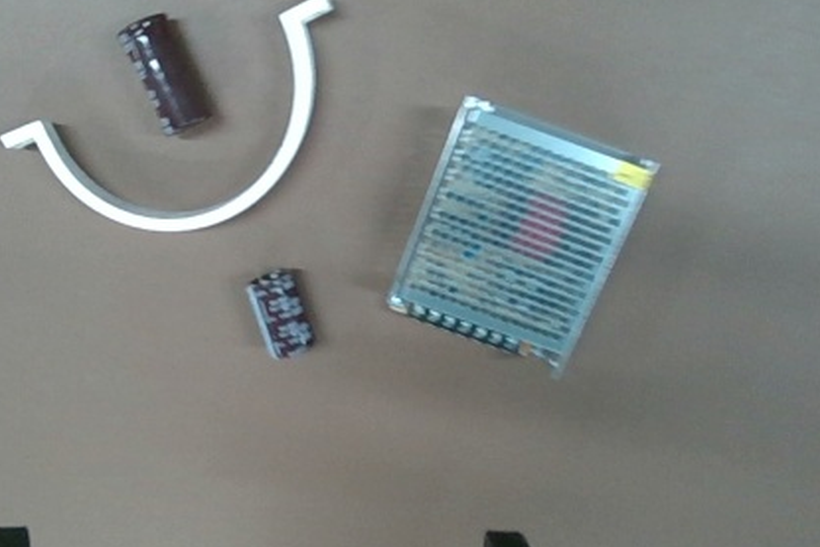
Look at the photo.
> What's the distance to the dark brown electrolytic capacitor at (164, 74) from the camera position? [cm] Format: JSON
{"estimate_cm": 41.3}
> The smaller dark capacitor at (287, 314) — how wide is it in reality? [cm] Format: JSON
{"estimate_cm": 3.1}
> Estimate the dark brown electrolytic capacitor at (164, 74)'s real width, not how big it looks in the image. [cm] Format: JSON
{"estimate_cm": 2.9}
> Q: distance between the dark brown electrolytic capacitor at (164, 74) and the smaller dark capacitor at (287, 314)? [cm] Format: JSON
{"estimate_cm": 15.0}
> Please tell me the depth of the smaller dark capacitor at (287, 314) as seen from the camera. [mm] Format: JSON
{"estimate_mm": 443}
